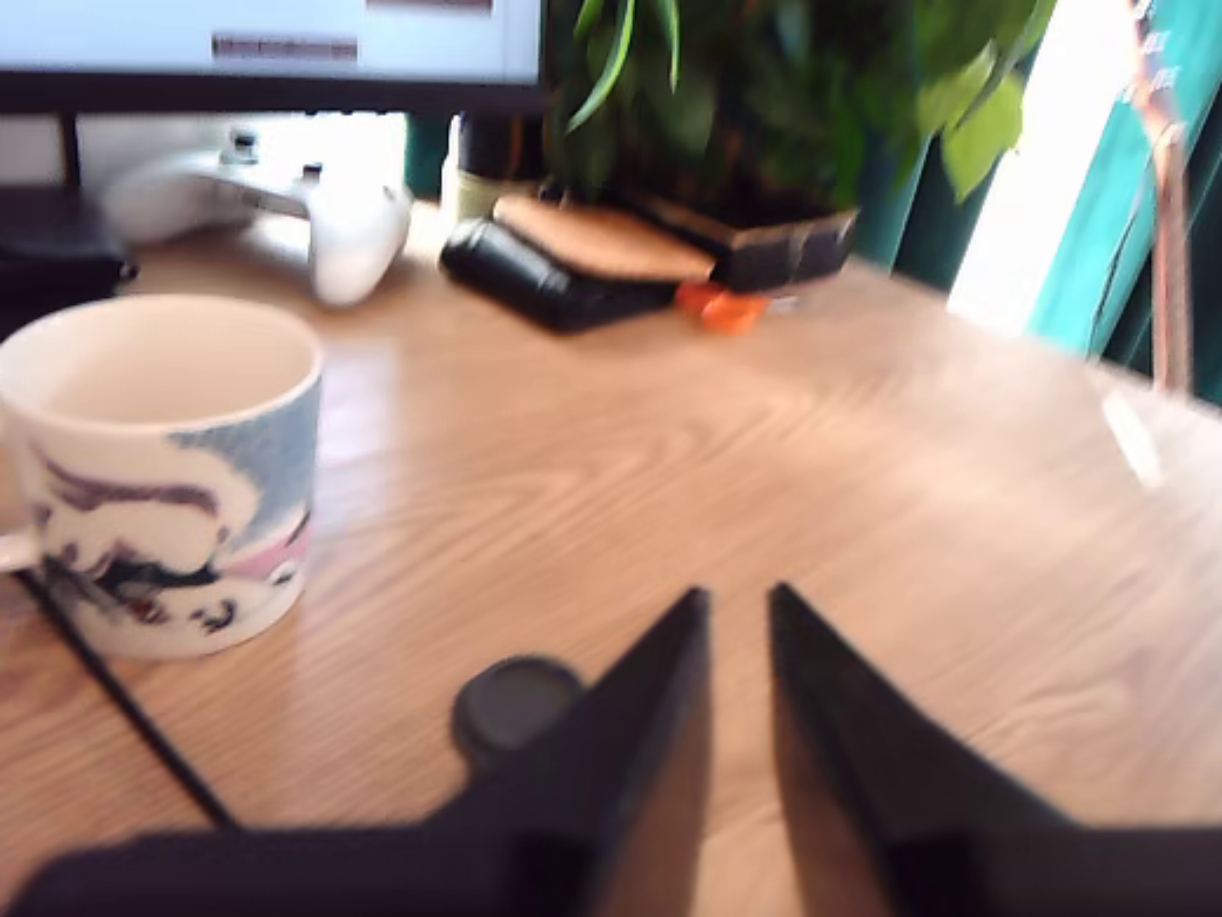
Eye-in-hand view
<question>If you measured the cup near x=160, y=478 with a tape, what would you get along its longest side?</question>
<answer>11.1 centimeters.</answer>
<question>Need depth of the capsule near x=508, y=706 from the camera.</question>
<answer>27.5 centimeters.</answer>
<question>How far off is the cup near x=160, y=478 from whoever took this picture?</question>
<answer>27.7 centimeters.</answer>
